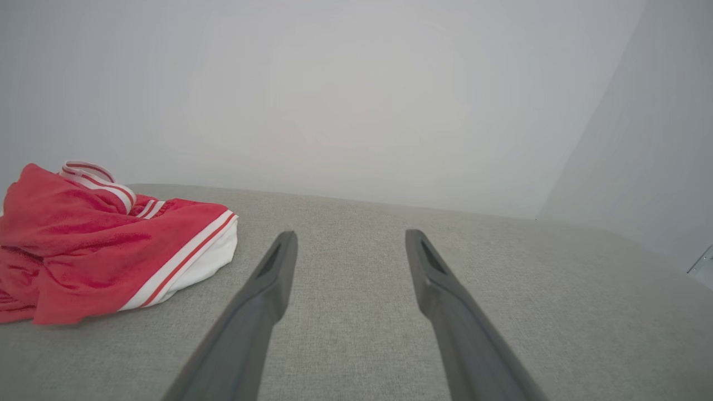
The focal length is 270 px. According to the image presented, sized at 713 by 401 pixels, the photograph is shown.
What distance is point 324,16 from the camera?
46.6cm

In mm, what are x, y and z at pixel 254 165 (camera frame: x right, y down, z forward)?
(-212, -56, 573)

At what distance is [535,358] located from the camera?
0.727ft

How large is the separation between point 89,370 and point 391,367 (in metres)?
0.214

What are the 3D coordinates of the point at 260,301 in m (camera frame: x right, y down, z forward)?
(-0.025, 0.028, 0.070)

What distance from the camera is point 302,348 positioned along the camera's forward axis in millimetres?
210

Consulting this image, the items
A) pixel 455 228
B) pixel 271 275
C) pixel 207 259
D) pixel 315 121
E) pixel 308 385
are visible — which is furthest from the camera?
pixel 315 121

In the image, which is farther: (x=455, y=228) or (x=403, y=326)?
(x=455, y=228)

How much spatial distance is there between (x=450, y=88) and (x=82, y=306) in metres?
0.609

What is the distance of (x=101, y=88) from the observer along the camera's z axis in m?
0.467

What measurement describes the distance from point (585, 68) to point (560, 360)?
0.613 metres

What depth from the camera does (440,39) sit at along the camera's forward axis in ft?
1.663

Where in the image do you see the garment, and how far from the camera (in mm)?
(95, 250), 197 mm

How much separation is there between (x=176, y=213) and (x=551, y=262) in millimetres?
418

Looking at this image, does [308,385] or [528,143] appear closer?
[308,385]

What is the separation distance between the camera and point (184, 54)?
0.461 metres

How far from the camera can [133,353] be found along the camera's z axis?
0.625 ft

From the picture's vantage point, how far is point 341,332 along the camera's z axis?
0.224 meters
